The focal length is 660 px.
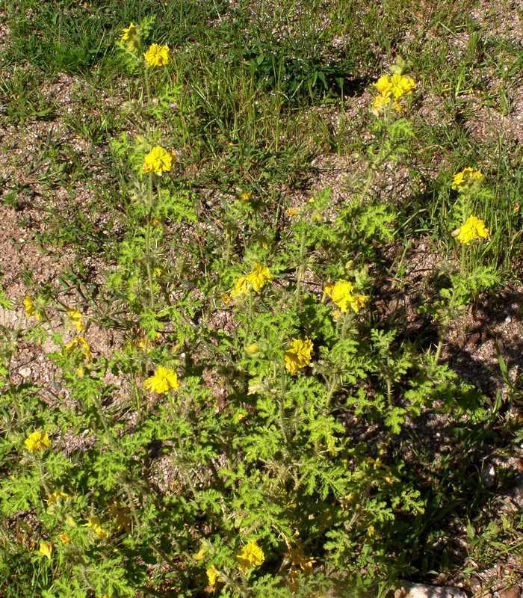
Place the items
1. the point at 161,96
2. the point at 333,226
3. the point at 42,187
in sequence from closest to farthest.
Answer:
the point at 161,96 → the point at 333,226 → the point at 42,187

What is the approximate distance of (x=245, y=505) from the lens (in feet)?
9.71

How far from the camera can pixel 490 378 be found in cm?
406

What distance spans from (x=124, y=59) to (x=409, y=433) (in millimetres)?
3679

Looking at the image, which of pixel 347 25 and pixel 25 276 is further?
pixel 347 25

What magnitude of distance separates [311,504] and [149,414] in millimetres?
1008

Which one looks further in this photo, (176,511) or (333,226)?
(333,226)

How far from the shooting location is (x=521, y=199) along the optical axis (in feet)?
14.5

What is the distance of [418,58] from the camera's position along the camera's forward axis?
5602mm

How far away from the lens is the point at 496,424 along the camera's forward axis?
386 centimetres

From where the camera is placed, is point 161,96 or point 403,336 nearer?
point 161,96

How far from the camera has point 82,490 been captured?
3299 millimetres

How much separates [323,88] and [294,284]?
1997 millimetres

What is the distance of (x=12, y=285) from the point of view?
4434mm

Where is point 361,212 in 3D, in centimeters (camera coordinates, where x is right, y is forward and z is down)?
(55, 365, -48)

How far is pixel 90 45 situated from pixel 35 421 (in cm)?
360

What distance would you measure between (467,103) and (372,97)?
0.76 metres

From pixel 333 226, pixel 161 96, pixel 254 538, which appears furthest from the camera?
pixel 333 226

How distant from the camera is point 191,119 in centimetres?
517

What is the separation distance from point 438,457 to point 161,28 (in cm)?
429

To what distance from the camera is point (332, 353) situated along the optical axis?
2867 mm

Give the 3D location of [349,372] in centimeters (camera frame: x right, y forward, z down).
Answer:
(40, 298, 33)

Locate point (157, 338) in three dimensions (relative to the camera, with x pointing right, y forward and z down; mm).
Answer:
(-666, 4215, 256)
